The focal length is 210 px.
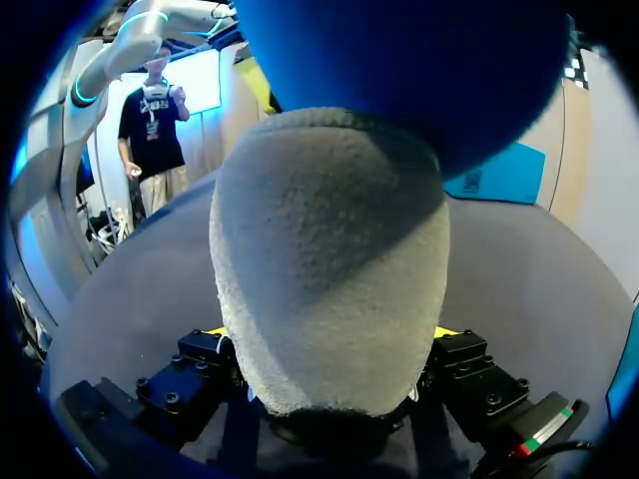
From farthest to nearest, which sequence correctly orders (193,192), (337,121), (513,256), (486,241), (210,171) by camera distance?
1. (210,171)
2. (193,192)
3. (486,241)
4. (513,256)
5. (337,121)

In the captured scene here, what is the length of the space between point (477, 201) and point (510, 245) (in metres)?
0.159

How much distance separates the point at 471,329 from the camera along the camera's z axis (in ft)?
0.401

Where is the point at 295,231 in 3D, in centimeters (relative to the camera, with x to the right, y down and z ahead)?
(-0.9, -0.3, 4.8)

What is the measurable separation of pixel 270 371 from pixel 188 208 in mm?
419

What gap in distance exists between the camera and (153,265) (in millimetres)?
192

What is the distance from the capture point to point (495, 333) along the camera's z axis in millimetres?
114

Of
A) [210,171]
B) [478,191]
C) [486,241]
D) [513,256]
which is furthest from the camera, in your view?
[210,171]

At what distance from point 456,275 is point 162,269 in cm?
31.9

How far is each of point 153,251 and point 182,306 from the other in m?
0.152

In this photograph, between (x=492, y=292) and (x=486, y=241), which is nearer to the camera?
(x=492, y=292)

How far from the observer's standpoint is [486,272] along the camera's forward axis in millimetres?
171

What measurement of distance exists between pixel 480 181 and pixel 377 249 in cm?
40.1

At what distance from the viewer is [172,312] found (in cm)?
13.7

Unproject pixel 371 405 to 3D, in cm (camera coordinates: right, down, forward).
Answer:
(1.2, 5.2, 5.3)

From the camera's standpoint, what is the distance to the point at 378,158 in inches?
1.83

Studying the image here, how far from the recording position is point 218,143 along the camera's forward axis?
5.290 feet

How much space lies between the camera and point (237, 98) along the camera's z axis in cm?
141.4

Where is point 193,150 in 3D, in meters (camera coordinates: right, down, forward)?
(-1.391, -0.944, 1.583)

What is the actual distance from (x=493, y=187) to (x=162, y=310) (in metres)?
0.546

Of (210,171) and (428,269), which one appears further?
(210,171)

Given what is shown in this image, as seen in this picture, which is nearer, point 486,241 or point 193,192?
point 486,241

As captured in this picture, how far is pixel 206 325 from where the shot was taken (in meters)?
0.131
